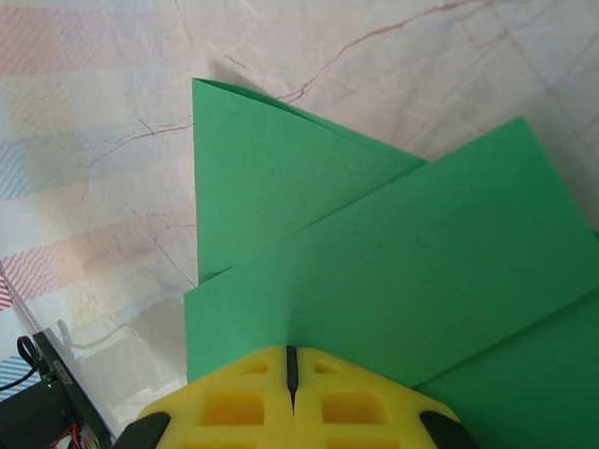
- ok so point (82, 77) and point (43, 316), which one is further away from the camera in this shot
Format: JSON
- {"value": "point (43, 316)"}
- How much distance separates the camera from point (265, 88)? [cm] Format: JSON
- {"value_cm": 7.4}
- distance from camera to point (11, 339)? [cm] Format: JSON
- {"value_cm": 63.8}
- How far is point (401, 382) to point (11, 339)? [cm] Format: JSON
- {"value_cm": 76.9}
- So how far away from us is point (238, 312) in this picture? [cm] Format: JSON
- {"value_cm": 10.0}
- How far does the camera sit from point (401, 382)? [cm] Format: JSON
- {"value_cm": 7.2}
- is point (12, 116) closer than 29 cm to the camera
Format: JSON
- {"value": true}
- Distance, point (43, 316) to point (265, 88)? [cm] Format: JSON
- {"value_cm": 43.5}
